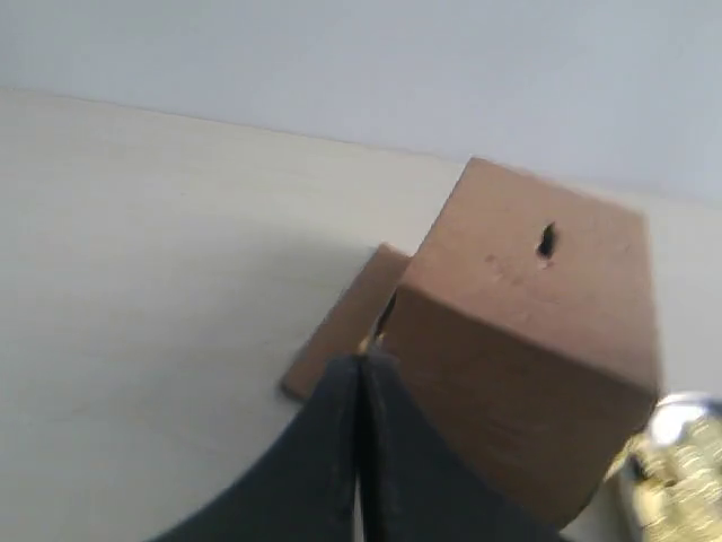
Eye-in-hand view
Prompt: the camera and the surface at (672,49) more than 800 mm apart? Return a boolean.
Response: false

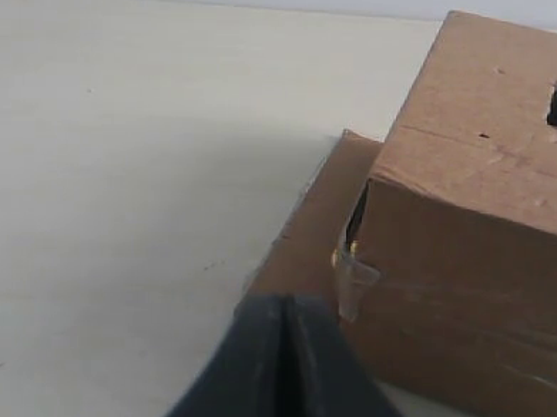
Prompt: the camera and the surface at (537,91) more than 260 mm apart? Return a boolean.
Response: true

